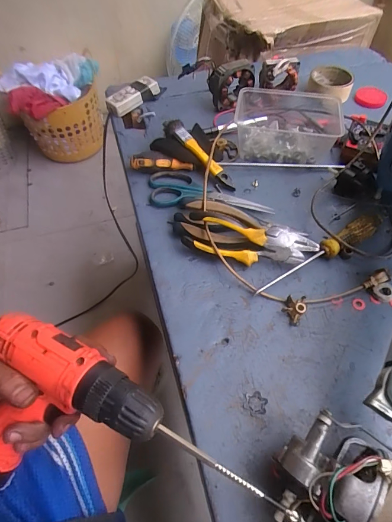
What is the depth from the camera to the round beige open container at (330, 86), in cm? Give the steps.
Edges: (310, 73), (352, 88)
Real span parallel to the image plane ≈ 9.0 cm
Span in the image = √((352 − 310)² + (88 − 73)²) = 45 px
Focal length ≈ 340 px
Depth = focal length × real span / span in the image = 340 × 9.0 / 45 = 68.0 cm
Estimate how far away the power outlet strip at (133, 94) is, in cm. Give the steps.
Edges: (108, 109), (157, 82)
Real span parallel to the image plane ≈ 11.7 cm
Span in the image = √((157 − 108)² + (109 − 82)²) = 56 px
Depth = focal length × real span / span in the image = 340 × 11.7 / 56 = 71.0 cm
